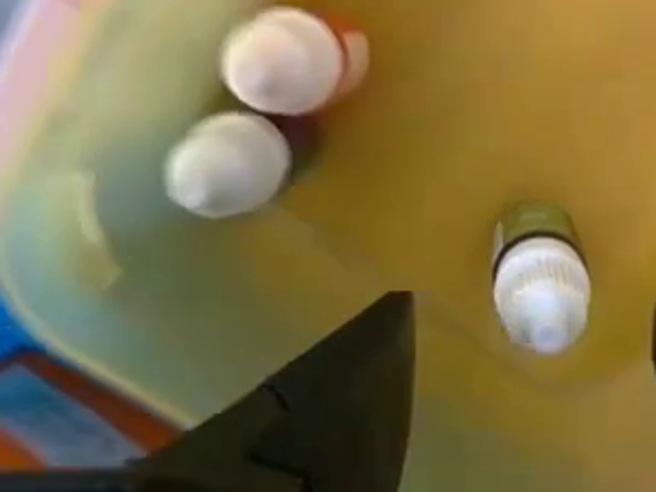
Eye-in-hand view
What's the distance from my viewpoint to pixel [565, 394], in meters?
0.168m or so.

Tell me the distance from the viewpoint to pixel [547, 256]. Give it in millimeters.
125mm.

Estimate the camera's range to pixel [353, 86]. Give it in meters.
Approximately 0.146m.

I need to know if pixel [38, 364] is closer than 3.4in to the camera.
no

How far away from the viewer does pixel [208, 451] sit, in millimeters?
Roughly 66mm from the viewpoint.

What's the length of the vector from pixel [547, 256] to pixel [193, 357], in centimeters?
It's about 6.2cm.

